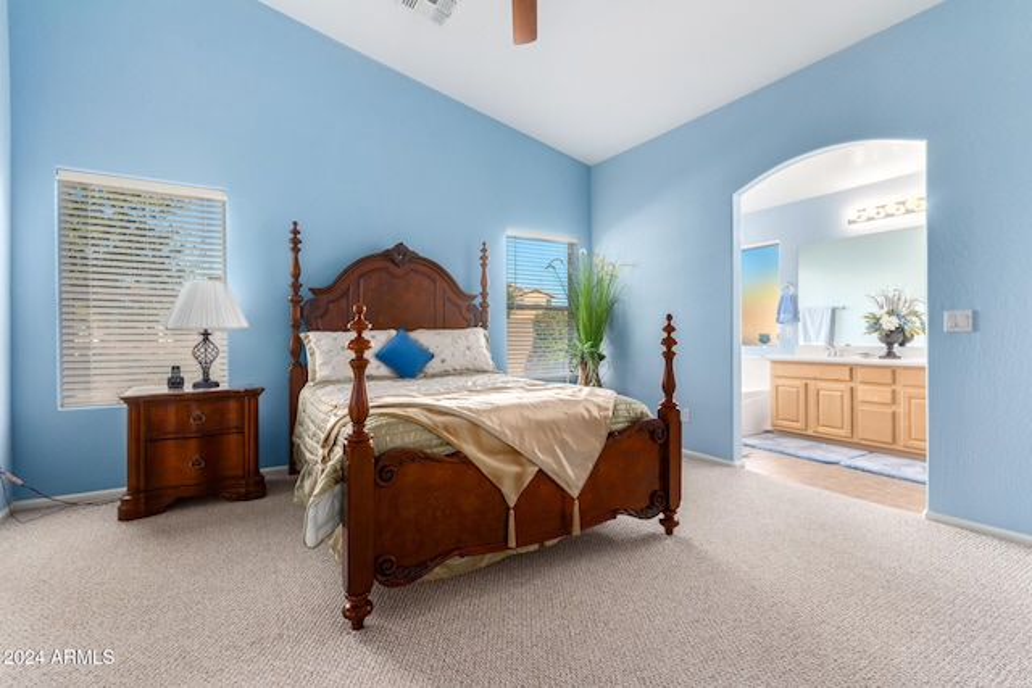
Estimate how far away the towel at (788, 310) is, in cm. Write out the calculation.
Edge pixels: (787, 293), (787, 324)
Physical size ~ 34.8 cm
Size in the image = 324 - 293 = 31 px
Focal length ~ 490 px
Distance = focal length * physical size / size in the image = 490 * 34.8 / 31 = 550.1 cm
